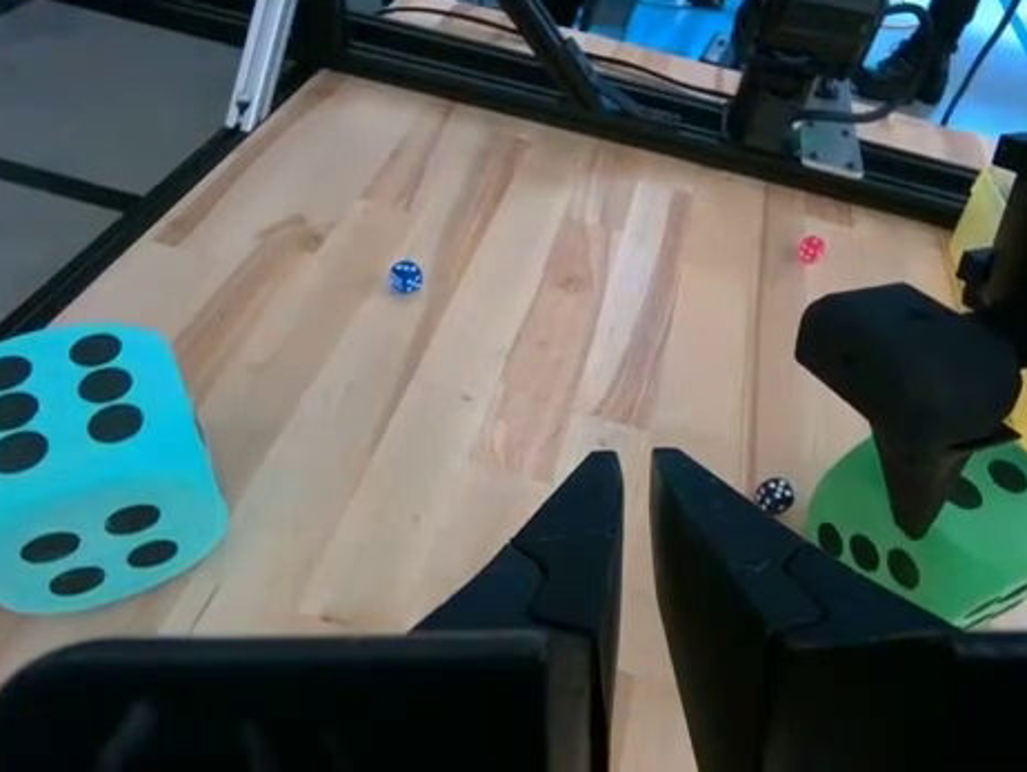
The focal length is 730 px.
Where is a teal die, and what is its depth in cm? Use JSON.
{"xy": [67, 470], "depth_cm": 23.6}
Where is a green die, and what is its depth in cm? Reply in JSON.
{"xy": [996, 548], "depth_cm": 27.5}
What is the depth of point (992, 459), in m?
0.30
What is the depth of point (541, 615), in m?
0.06
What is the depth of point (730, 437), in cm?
39.4
